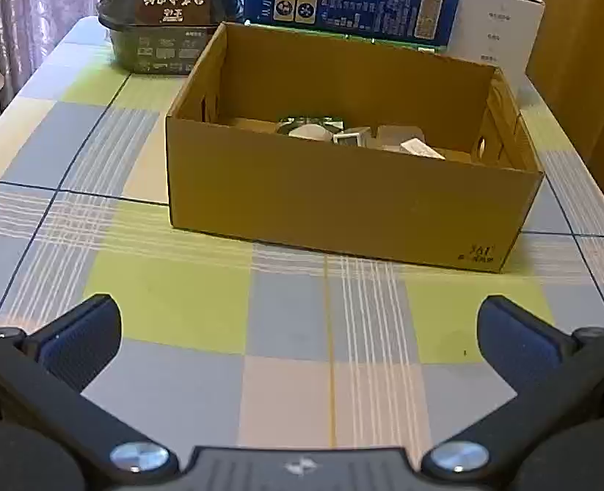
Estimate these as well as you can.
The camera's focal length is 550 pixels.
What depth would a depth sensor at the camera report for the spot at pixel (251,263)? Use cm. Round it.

The distance between the lens and the spot at pixel (251,263) is 51 centimetres.

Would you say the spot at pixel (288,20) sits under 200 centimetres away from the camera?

Yes.

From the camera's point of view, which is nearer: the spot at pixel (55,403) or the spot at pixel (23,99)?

Of the spot at pixel (55,403) and the spot at pixel (23,99), the lower depth value goes to the spot at pixel (55,403).

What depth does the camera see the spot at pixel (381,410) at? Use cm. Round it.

Relative to the camera, the spot at pixel (381,410) sits at a depth of 42 centimetres.

